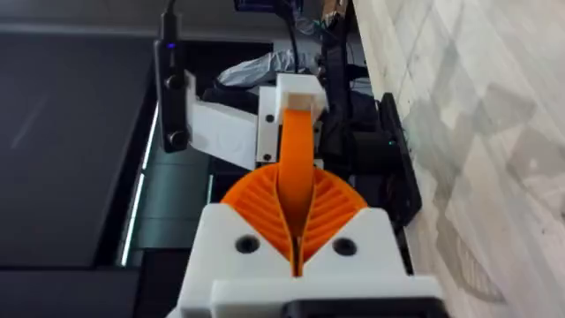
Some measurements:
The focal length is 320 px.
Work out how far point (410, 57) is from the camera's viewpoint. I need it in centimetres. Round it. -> around 46 cm
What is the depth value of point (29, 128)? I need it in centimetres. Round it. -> around 244 cm
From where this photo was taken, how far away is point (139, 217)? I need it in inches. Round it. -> around 114 in
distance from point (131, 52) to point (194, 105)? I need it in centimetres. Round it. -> around 310 cm
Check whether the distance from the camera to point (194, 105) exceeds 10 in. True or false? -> true
